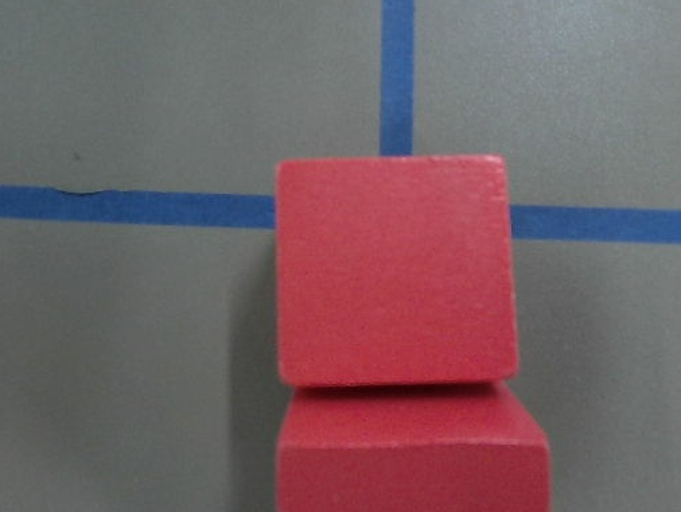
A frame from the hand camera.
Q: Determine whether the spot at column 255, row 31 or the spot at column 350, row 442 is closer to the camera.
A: the spot at column 350, row 442
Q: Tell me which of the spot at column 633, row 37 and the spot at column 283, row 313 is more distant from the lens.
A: the spot at column 633, row 37
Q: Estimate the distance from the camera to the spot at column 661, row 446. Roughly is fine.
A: 7 in
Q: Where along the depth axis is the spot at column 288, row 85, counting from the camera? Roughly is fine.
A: 7 in
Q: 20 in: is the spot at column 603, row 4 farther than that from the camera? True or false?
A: false
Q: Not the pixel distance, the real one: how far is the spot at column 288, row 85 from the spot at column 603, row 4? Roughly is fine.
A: 4 in
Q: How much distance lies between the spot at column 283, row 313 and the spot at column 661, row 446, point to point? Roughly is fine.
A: 5 in
